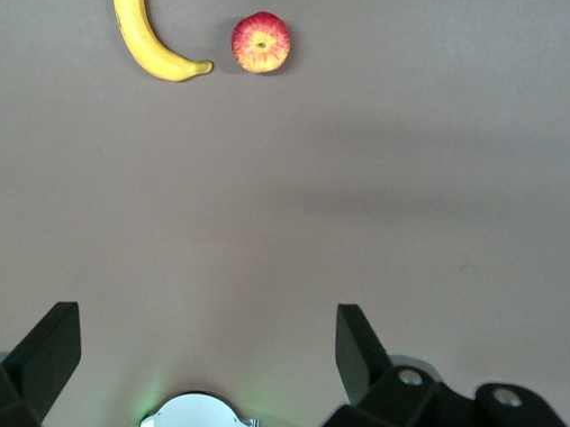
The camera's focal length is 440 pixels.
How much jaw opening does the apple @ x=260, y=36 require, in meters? 0.071 m
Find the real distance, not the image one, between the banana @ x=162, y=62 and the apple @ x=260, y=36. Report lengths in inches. 5.2 in
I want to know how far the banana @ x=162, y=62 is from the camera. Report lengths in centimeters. 56.7 cm
